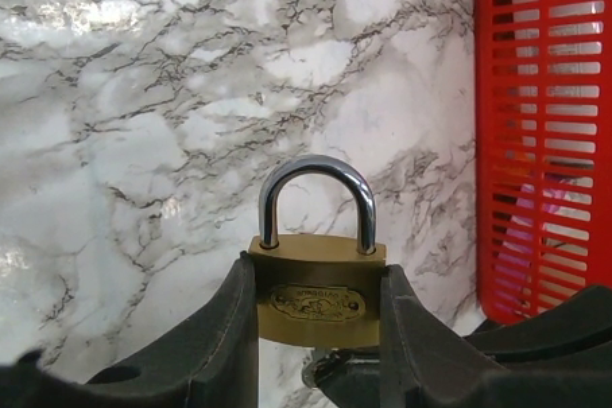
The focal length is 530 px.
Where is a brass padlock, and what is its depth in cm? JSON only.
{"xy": [316, 282], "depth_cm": 12.6}
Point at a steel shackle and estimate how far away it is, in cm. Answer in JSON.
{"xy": [320, 164], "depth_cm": 12.9}
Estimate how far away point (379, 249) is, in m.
0.14
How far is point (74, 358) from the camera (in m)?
0.22
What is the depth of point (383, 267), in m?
0.14
